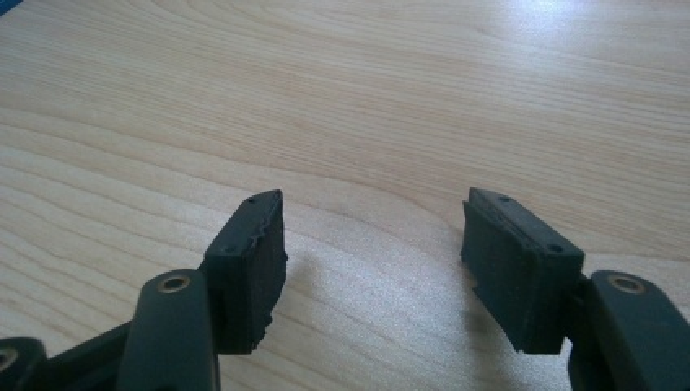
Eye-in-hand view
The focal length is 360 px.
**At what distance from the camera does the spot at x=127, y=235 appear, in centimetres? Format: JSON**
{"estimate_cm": 12.8}

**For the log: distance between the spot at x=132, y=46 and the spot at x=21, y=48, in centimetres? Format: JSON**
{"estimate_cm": 7.6}

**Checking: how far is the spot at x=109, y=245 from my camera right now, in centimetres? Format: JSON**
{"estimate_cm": 12.7}

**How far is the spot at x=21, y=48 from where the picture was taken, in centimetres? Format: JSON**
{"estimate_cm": 21.0}

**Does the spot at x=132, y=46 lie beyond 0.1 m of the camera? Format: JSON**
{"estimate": true}

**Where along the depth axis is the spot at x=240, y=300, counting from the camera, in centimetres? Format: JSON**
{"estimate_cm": 6.7}

